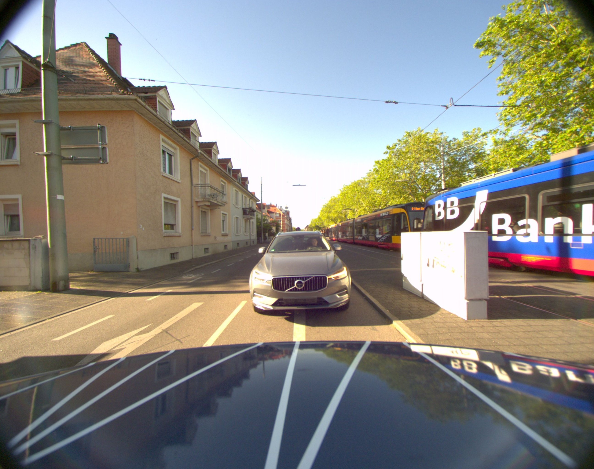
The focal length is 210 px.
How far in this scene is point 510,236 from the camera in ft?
22.0

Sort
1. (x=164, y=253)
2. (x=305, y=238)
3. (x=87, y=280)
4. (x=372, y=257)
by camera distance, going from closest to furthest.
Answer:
(x=305, y=238), (x=87, y=280), (x=164, y=253), (x=372, y=257)

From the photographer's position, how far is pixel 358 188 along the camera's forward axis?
41884 mm

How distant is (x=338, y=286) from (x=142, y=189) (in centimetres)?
1044

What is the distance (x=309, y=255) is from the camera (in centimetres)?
493

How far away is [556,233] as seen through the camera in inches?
219

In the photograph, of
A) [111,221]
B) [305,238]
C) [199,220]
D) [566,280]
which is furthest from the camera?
[199,220]

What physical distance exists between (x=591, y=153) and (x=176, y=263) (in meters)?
16.4

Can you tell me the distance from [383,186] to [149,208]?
3150 centimetres

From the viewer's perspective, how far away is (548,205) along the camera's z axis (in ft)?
18.7

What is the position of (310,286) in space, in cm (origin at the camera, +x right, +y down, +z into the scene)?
(20, 81, 338)

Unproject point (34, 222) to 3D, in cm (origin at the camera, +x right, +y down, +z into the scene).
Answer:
(-1168, -64, 925)

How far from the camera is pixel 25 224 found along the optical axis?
9.24m

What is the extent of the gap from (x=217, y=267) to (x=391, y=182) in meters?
24.8

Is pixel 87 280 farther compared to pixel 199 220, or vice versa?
pixel 199 220

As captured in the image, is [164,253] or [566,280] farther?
[164,253]

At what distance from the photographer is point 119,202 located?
30.2 ft

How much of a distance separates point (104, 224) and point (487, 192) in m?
15.5

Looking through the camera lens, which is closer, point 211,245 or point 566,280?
point 566,280

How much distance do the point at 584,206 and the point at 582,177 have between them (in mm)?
728

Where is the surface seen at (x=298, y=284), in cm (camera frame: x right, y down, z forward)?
(0, 80, 350)

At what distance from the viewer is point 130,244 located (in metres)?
9.01

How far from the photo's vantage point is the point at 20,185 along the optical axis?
9.18 meters
